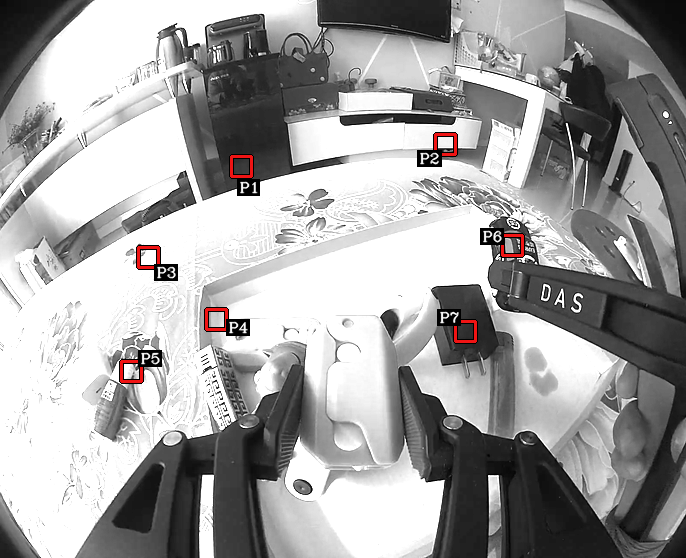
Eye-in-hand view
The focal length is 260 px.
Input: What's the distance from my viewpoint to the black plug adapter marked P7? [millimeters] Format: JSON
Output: {"value_mm": 162}
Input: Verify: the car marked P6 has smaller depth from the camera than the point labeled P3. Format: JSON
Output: {"value": true}
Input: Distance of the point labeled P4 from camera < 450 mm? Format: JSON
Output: {"value": true}
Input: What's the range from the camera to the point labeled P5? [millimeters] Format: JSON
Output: {"value_mm": 172}
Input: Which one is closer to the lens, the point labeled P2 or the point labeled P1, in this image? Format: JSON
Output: {"value": "point labeled P1"}
